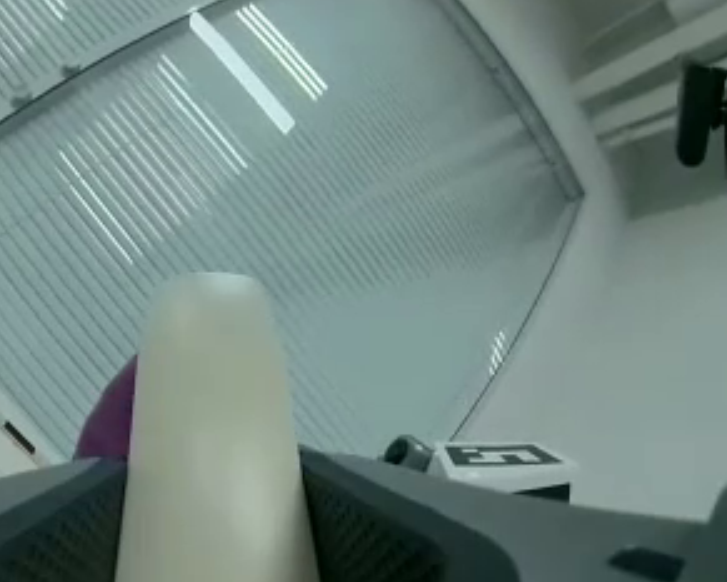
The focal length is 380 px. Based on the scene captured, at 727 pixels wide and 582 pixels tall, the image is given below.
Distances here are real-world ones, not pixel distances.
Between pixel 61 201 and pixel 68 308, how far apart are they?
0.606ft

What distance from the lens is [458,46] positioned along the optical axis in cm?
110.8

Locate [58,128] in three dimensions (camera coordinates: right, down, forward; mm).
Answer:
(-494, -286, 460)

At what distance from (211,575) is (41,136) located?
2.295 feet

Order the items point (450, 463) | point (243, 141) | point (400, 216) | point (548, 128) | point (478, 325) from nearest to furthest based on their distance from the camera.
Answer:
point (450, 463)
point (243, 141)
point (400, 216)
point (478, 325)
point (548, 128)

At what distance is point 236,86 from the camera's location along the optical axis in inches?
26.12

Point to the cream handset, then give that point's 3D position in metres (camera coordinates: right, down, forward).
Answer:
(211, 485), at (-0.034, 0.049, 0.082)

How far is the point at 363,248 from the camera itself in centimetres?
80.0

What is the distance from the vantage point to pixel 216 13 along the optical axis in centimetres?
65.0

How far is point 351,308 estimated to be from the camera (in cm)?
76.9

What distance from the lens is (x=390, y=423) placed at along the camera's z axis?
0.81 m

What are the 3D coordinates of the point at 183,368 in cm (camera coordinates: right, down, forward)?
(-4.8, 2.2, 9.5)

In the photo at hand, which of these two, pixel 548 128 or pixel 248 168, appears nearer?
pixel 248 168

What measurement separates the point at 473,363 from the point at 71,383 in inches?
34.41

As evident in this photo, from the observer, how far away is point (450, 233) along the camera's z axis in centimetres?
95.6

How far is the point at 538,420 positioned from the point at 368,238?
70.5 centimetres

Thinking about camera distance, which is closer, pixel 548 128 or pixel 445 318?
pixel 445 318

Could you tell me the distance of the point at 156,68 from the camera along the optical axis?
1.866 feet
